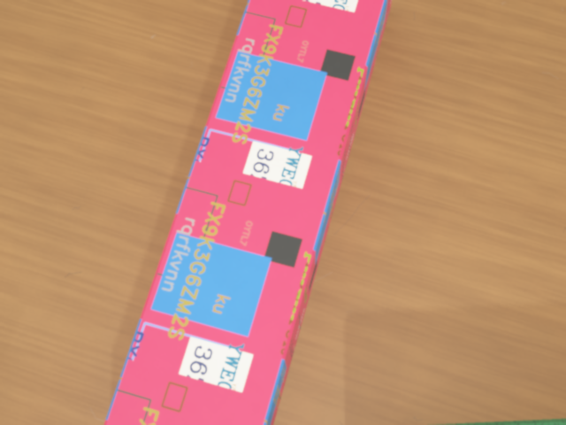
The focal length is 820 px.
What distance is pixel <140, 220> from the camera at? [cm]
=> 28.7 cm.
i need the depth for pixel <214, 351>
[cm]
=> 23.7 cm.
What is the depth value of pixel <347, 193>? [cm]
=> 28.8 cm.
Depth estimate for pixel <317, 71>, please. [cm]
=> 26.3 cm.
